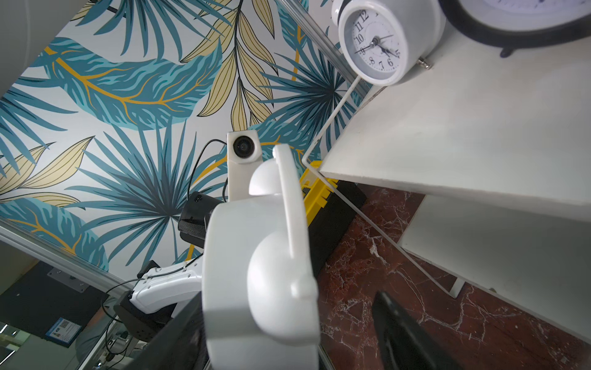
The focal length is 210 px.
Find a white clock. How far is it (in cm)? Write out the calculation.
Pixel: (386, 36)
Endpoints: (340, 42), (437, 42)
Size in the image = 437 - 340 = 97 px
Physical size ≈ 8.9 cm
Distance = focal length × physical size / size in the image = 210 × 8.9 / 97 = 19.3 cm
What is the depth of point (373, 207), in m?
0.641
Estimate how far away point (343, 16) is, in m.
0.199
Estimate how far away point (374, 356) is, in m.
0.401
